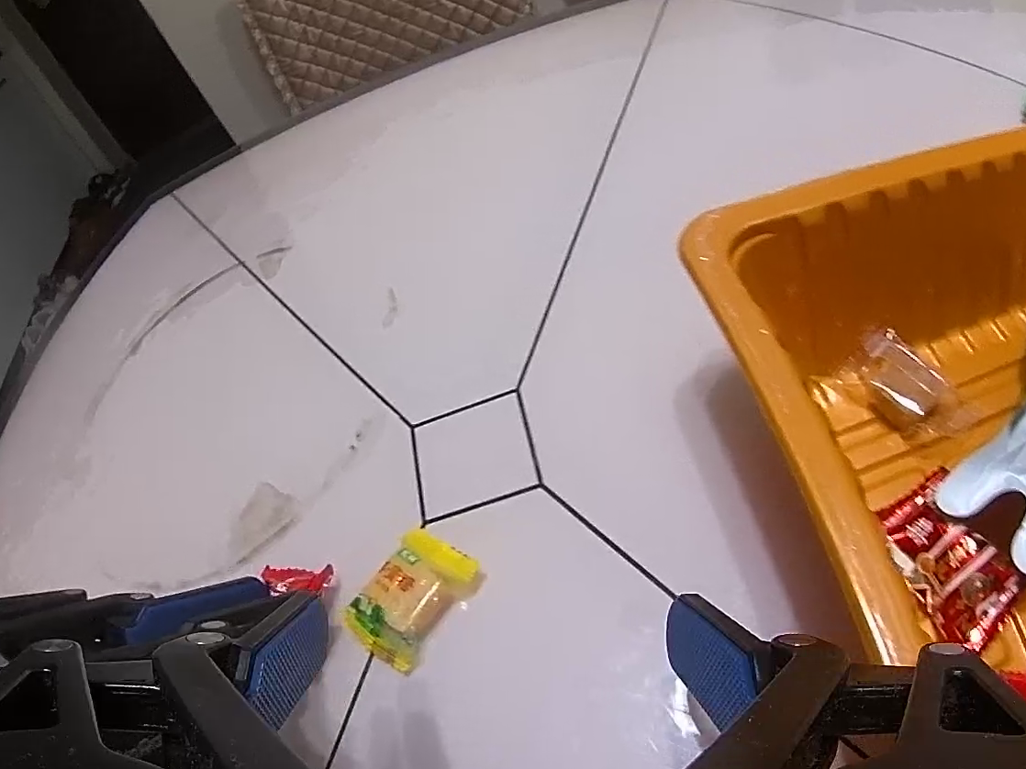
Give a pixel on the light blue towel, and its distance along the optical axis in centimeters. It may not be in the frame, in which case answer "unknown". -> unknown
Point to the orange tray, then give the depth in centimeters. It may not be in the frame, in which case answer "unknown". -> (709, 263), 17.7 cm
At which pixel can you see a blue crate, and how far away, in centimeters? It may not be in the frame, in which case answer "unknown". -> unknown
